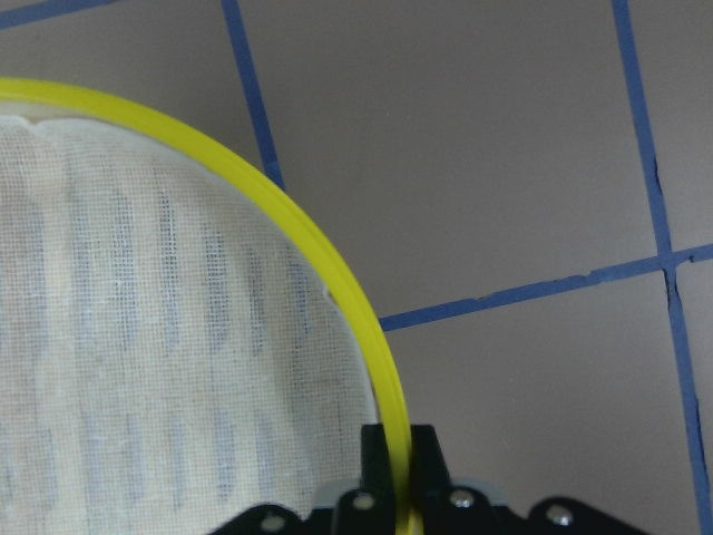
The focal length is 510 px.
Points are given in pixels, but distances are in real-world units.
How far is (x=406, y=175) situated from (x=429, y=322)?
0.097 meters

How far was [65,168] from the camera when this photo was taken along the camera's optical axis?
0.182m

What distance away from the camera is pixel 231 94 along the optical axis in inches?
12.62

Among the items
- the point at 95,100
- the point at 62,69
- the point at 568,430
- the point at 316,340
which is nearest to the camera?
the point at 95,100

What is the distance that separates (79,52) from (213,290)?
0.729 ft

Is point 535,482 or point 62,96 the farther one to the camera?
point 535,482

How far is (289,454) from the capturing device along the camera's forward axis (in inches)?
7.51

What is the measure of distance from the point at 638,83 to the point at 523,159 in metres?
0.087

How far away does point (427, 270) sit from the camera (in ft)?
1.097

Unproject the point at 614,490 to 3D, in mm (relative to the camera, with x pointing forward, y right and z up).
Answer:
(356, 174, -158)

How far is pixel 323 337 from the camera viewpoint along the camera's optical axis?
7.19 inches

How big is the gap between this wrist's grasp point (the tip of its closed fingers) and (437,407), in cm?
19.5

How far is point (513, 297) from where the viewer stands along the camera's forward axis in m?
0.338

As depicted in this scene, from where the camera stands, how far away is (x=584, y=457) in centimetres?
35.3

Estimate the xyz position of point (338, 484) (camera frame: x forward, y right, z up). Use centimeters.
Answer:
(14.4, -0.7, -6.2)

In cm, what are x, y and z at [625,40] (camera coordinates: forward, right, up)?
(31.9, 16.3, 13.9)

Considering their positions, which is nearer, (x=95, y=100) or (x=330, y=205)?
(x=95, y=100)

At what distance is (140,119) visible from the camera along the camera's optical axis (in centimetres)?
14.0

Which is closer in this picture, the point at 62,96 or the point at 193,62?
the point at 62,96

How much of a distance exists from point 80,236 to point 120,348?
46mm

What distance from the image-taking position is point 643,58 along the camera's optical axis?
0.321 metres

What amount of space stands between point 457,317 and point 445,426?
0.076 metres

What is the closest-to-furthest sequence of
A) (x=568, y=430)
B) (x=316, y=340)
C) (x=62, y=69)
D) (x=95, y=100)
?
(x=95, y=100) → (x=316, y=340) → (x=62, y=69) → (x=568, y=430)

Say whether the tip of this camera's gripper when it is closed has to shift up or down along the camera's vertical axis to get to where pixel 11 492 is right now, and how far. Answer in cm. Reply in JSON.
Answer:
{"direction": "down", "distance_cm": 2.7}

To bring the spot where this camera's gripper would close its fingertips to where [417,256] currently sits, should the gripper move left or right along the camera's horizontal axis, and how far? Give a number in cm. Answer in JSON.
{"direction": "right", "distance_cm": 2.4}

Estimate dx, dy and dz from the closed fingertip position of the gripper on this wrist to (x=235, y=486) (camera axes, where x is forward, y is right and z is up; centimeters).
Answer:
(3.0, -5.8, -2.2)

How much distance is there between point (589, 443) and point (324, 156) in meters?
0.263
